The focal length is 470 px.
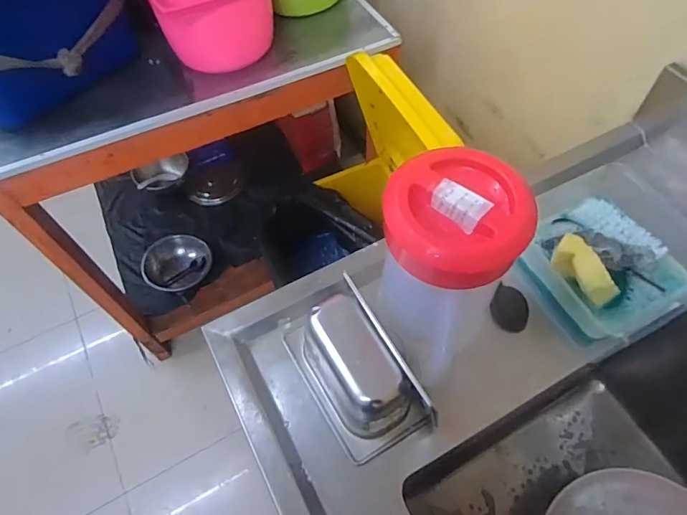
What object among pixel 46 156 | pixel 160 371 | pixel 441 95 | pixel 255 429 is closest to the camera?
pixel 255 429

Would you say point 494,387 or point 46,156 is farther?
point 46,156

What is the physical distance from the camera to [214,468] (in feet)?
4.603

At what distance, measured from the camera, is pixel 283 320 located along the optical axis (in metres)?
0.603

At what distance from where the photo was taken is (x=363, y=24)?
1010 mm

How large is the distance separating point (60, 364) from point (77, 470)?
35.1 cm

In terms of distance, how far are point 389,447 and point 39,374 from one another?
1521mm

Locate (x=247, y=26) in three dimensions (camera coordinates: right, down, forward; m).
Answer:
(-0.173, -0.418, 0.854)

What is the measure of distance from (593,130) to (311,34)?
586mm

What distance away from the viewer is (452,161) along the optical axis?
0.416 meters

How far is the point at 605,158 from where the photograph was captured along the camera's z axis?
0.789 m

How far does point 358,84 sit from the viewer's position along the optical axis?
962 millimetres

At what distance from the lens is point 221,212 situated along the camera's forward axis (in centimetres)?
155.8

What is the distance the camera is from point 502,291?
60.4 cm

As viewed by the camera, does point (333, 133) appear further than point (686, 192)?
Yes

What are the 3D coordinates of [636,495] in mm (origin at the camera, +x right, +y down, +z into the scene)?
(433, 353, 699)

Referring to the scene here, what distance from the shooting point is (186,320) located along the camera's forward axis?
1383 mm

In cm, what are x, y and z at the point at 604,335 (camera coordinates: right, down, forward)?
(29.8, 8.9, 53.9)

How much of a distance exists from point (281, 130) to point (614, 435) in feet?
4.052

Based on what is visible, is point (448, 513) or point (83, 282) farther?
point (83, 282)

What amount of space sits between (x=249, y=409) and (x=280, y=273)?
500mm

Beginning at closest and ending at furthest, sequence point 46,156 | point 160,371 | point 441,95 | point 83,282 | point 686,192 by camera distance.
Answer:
point 686,192 < point 46,156 < point 83,282 < point 441,95 < point 160,371

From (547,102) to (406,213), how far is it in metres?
0.688
